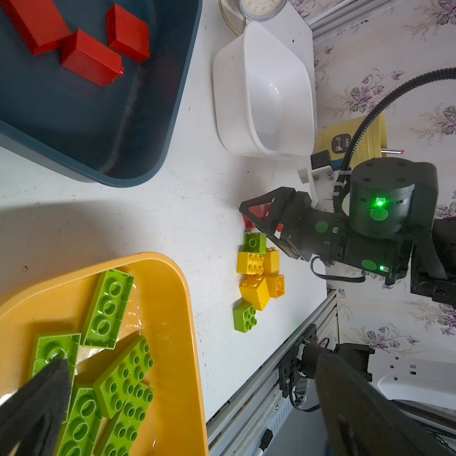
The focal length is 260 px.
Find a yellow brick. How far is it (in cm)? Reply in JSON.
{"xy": [255, 292], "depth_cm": 39.8}
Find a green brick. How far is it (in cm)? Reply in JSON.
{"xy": [121, 377], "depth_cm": 22.9}
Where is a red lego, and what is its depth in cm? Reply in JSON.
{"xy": [129, 37], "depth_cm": 25.1}
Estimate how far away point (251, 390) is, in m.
0.43
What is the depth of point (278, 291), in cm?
43.2
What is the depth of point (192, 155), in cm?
33.9
